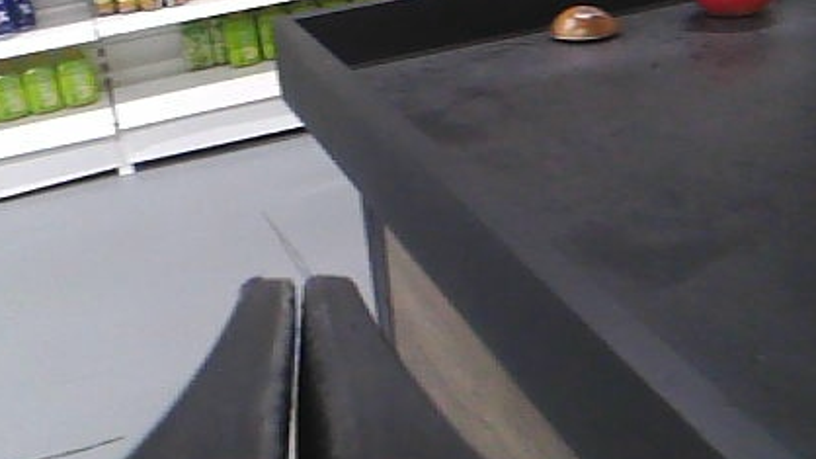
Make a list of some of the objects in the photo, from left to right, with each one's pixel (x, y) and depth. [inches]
1. white shelf: [190, 94], 112.1 in
2. brown round object: [586, 22], 44.2 in

